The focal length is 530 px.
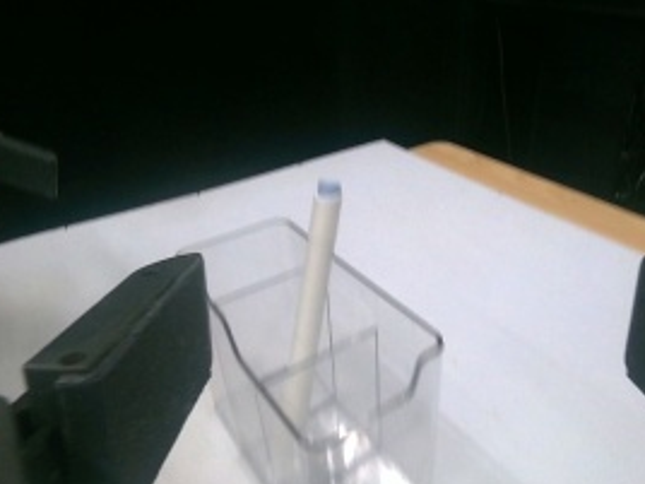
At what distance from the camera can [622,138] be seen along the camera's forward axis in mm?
1481

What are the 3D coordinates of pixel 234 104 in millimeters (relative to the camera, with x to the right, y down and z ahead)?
(-182, -288, 1116)

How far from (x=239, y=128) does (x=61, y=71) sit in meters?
0.348

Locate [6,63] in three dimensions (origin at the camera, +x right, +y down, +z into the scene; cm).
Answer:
(-51.0, -28.8, 88.3)

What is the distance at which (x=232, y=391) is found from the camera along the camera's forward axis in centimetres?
23.8

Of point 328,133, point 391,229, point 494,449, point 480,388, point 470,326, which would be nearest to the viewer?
point 494,449

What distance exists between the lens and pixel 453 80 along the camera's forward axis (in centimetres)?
141.3

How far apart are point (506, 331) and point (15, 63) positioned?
2.952ft

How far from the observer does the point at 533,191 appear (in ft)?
1.882

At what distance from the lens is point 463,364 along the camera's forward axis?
1.054 ft

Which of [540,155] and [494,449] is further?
[540,155]

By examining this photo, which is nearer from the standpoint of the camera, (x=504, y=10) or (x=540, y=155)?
(x=504, y=10)

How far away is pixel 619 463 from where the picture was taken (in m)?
0.252

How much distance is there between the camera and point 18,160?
31.2cm

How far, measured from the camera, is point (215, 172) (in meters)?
1.148

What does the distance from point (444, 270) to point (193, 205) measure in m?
0.272

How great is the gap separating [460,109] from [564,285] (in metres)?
1.140
